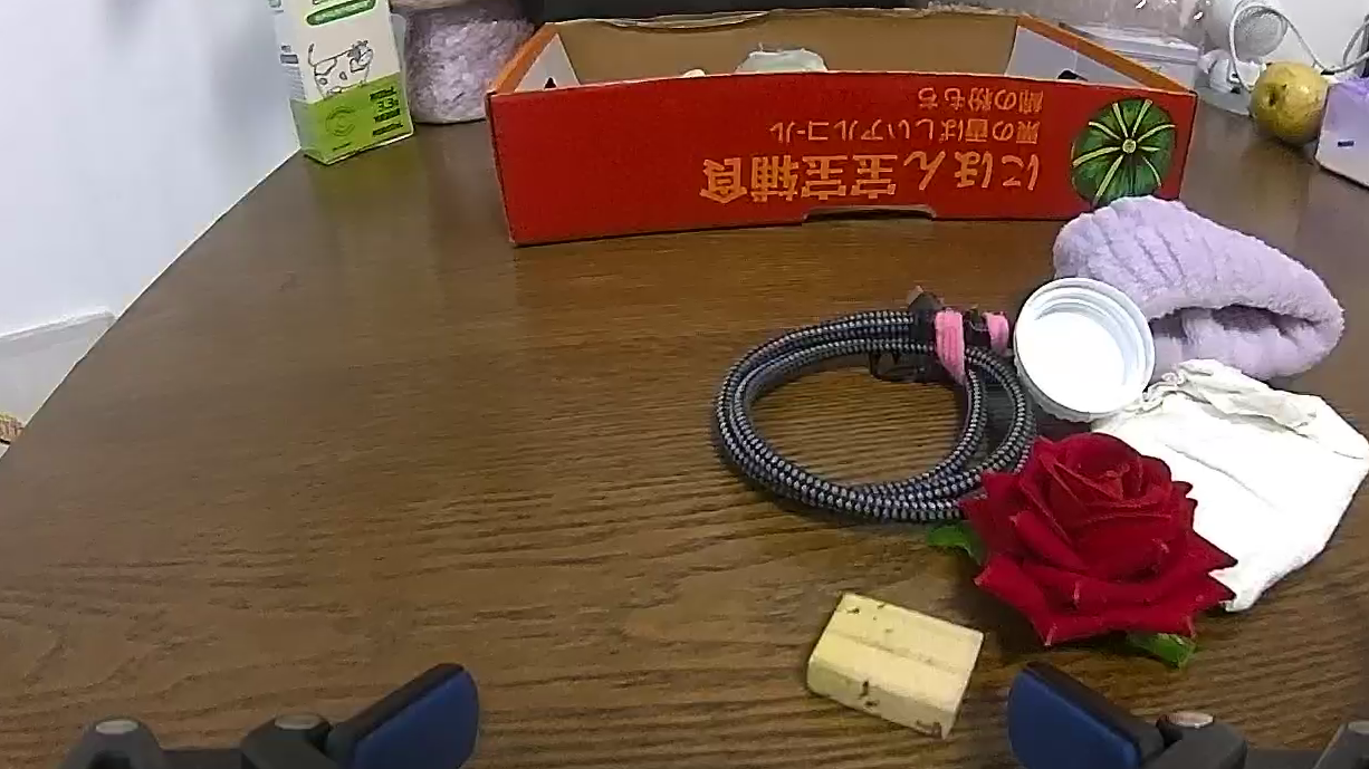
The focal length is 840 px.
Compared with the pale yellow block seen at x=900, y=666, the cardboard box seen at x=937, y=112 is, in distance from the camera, farther.
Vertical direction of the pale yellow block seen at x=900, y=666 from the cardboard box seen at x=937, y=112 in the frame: down
